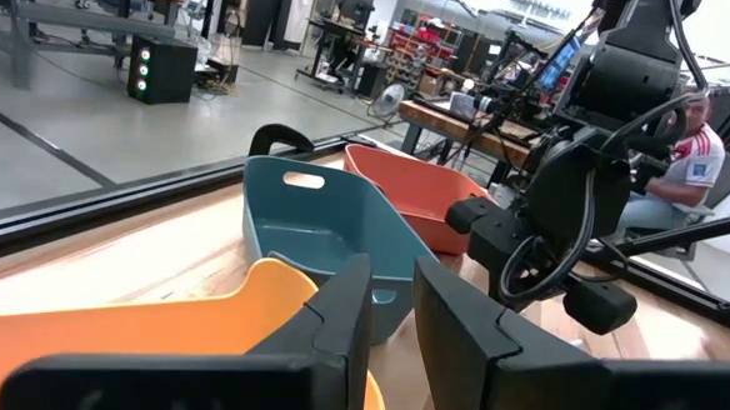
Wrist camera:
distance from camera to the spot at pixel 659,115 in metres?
About 0.28 meters.
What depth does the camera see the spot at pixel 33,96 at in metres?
About 2.82 meters.
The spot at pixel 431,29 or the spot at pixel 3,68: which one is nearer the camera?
The spot at pixel 3,68.
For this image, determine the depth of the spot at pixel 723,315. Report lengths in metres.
About 0.68 meters.
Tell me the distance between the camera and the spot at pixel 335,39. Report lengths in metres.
About 4.90 meters.
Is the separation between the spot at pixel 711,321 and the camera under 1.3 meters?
Yes.
